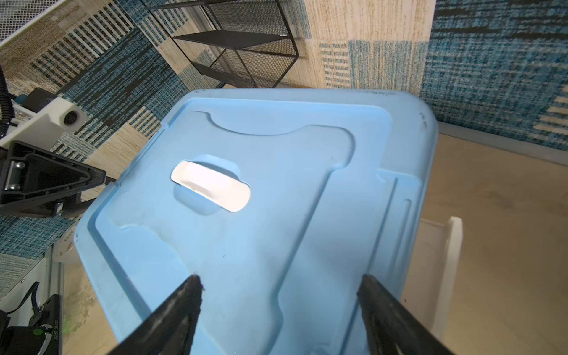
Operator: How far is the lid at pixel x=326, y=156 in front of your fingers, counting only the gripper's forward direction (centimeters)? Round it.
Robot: Around 8 cm
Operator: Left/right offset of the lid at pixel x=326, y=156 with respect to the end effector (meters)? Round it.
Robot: Right: 0.04 m
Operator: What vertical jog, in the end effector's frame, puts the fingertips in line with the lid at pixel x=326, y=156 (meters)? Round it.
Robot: Up: 0.03 m
